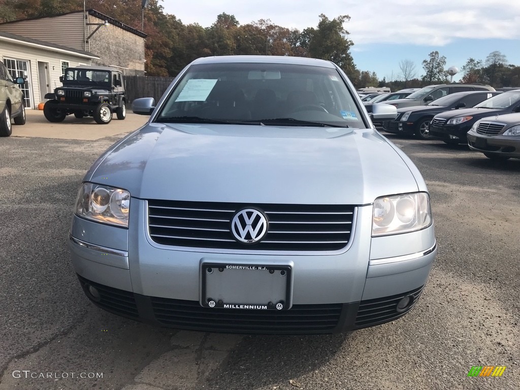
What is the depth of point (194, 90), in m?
3.279
